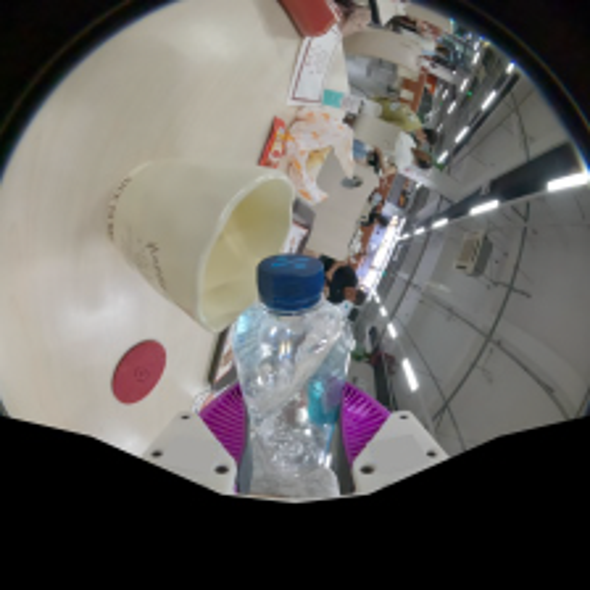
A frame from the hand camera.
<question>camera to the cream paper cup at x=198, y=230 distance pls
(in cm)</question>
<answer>approximately 7.9 cm</answer>
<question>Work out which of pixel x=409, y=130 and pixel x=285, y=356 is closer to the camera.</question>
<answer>pixel x=285, y=356</answer>
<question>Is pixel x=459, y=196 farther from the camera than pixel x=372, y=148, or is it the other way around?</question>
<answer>pixel x=459, y=196</answer>
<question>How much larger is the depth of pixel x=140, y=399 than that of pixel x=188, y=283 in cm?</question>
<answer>approximately 12.8 cm</answer>
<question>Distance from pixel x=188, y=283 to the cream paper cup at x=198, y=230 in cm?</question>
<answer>approximately 2.1 cm</answer>
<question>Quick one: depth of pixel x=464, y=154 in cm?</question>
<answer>approximately 396.8 cm</answer>
